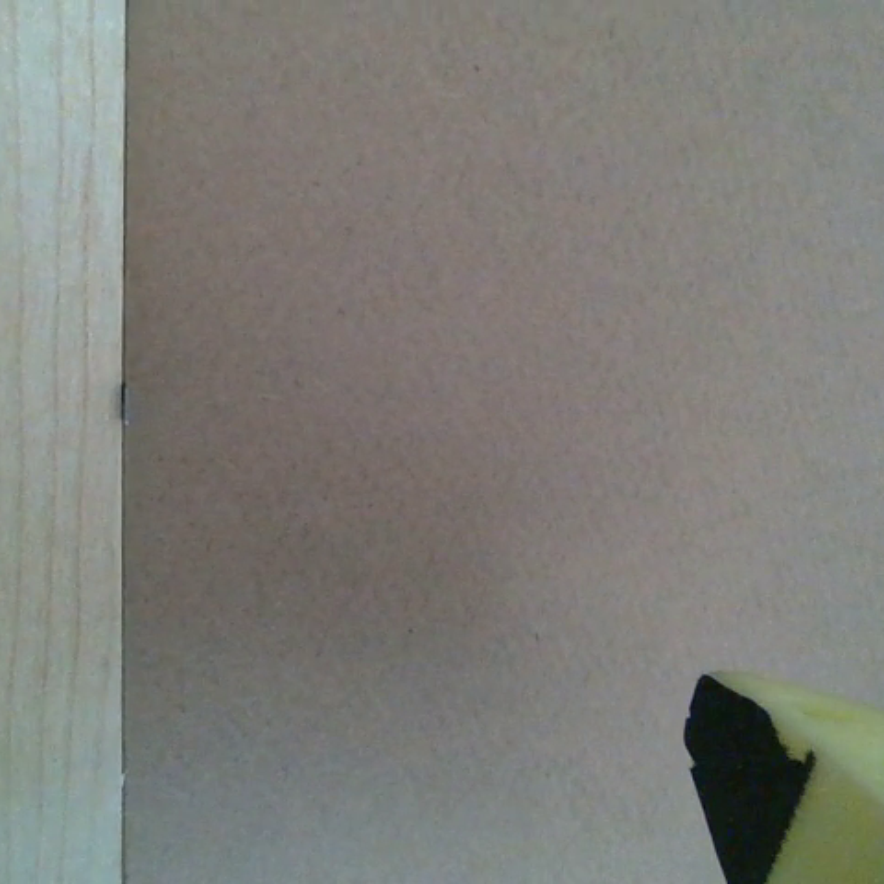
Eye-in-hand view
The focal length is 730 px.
Relative to the end effector, the brown backing board near <531, 372> falls on the right.
The brown backing board near <531, 372> lies at roughly 5.0 inches from the camera.
